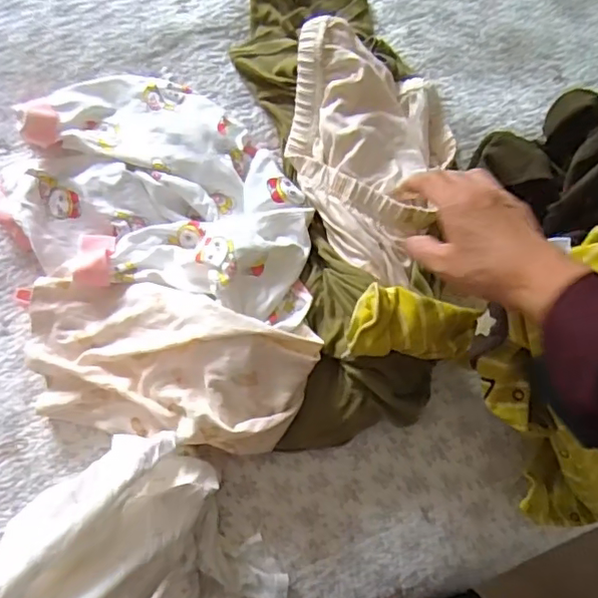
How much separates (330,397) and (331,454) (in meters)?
0.09

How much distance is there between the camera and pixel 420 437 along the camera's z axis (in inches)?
22.86

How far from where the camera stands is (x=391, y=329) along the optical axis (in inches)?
18.84

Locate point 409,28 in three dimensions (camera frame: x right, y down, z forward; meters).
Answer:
(0.116, -0.283, 0.611)

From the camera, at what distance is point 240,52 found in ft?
1.97

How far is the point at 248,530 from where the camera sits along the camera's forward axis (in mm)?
567

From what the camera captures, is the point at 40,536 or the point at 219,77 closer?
the point at 40,536

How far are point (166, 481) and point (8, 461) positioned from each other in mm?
168

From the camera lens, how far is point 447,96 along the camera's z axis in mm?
604

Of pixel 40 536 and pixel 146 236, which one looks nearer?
pixel 40 536

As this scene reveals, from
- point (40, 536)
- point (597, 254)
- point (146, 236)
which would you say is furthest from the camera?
point (146, 236)

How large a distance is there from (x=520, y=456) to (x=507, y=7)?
47.1cm

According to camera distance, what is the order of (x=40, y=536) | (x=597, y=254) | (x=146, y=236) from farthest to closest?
(x=146, y=236)
(x=597, y=254)
(x=40, y=536)

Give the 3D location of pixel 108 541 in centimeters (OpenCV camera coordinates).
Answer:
(-13.2, 16.9, 39.0)

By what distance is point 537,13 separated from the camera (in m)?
0.62

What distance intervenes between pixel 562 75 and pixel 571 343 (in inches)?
15.48

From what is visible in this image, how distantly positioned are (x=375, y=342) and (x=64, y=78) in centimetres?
42.9

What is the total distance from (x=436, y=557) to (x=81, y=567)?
366mm

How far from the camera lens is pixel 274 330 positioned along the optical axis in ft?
1.64

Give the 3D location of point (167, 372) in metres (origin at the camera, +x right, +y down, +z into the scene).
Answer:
(-0.120, 0.067, 0.518)

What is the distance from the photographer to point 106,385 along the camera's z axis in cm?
52.8

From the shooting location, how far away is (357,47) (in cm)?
56.7

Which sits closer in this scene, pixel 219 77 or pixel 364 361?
pixel 364 361
